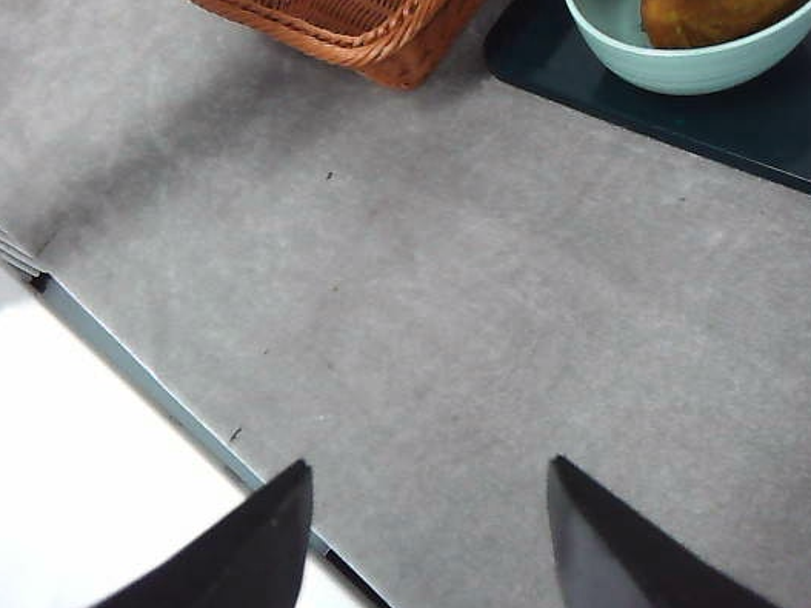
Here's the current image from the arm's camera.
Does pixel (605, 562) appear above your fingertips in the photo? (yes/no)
No.
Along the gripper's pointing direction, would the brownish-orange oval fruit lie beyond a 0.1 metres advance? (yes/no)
Yes.
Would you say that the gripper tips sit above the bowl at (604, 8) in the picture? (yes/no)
No.
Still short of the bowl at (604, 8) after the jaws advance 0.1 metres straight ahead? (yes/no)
Yes.
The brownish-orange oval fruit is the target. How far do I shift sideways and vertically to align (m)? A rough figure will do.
Right 0.12 metres / up 0.08 metres.
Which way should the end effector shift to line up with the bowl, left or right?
Right.
